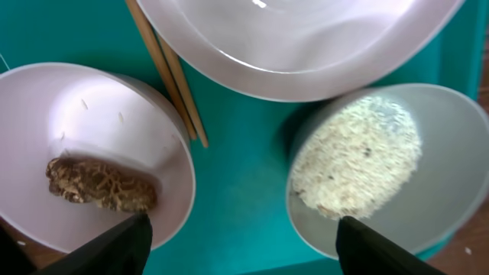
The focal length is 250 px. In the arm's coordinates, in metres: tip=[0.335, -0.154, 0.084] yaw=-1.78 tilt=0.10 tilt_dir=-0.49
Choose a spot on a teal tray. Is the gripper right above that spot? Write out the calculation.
Teal tray: pixel (237, 239)
Going straight down, the gripper lands at: (241, 140)
Error right in the image ≈ -0.003 m
Error up in the image ≈ -0.093 m
Image right, in the arm's axes = (cos(yaw), sin(yaw)) = (cos(-1.78), sin(-1.78)) = (-0.208, -0.978)
Image up, in the arm's axes = (-sin(yaw), cos(yaw)) = (0.978, -0.208)
Move = error right · image right + error up · image up = -0.003 · (-0.208, -0.978) + (-0.093) · (0.978, -0.208) = (-0.090, 0.022) m
New position = tip + move = (0.335, -0.154) + (-0.090, 0.022) = (0.245, -0.132) m
Length of the move = √((-0.090)² + 0.022²) = 0.093 m
Lined up (within 0.02 m)? 0.093 ≥ 0.02, so no
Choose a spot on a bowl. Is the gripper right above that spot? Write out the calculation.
Bowl: pixel (79, 110)
Going straight down, the gripper lands at: (241, 140)
Error right in the image ≈ -0.107 m
Error up in the image ≈ 0.024 m
Image right, in the arm's axes = (cos(yaw), sin(yaw)) = (cos(-1.78), sin(-1.78)) = (-0.208, -0.978)
Image up, in the arm's axes = (-sin(yaw), cos(yaw)) = (0.978, -0.208)
Move = error right · image right + error up · image up = -0.107 · (-0.208, -0.978) + 0.024 · (0.978, -0.208) = (0.046, 0.100) m
New position = tip + move = (0.335, -0.154) + (0.046, 0.100) = (0.381, -0.054) m
Length of the move = √(0.046² + 0.100²) = 0.110 m
Lined up (within 0.02 m)? 0.110 ≥ 0.02, so no
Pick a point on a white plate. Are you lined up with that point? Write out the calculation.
White plate: pixel (286, 50)
Going straight down, the gripper lands at: (241, 140)
Error right in the image ≈ 0.027 m
Error up in the image ≈ 0.062 m
Image right, in the arm's axes = (cos(yaw), sin(yaw)) = (cos(-1.78), sin(-1.78)) = (-0.208, -0.978)
Image up, in the arm's axes = (-sin(yaw), cos(yaw)) = (0.978, -0.208)
Move = error right · image right + error up · image up = 0.027 · (-0.208, -0.978) + 0.062 · (0.978, -0.208) = (0.055, -0.039) m
New position = tip + move = (0.335, -0.154) + (0.055, -0.039) = (0.390, -0.193) m
Length of the move = √(0.055² + (-0.039)²) = 0.067 m
Lined up (within 0.02 m)? 0.067 ≥ 0.02, so no
